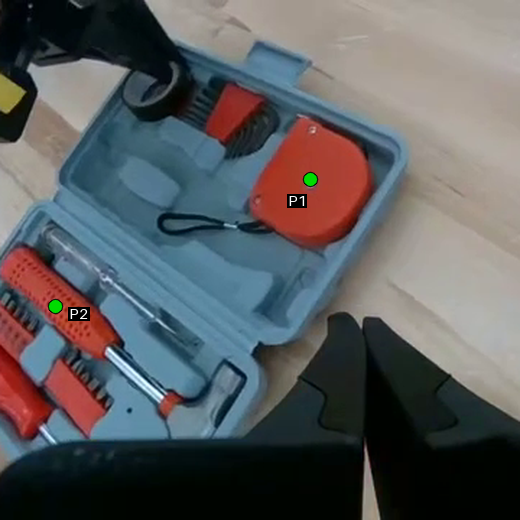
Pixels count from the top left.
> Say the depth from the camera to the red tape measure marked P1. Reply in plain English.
Measured from the camera, the red tape measure marked P1 is 240 mm away.
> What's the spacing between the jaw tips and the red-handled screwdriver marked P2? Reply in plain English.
The red-handled screwdriver marked P2 lies roughly 236 mm from the fingertips.
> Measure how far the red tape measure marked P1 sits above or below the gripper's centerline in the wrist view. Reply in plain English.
In the wrist view, the vertical jog that puts the tool tip in line with the red tape measure marked P1 is 11 mm up.
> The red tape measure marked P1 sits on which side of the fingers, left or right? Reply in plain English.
In the photo, the red tape measure marked P1 is found to the left of the gripper.
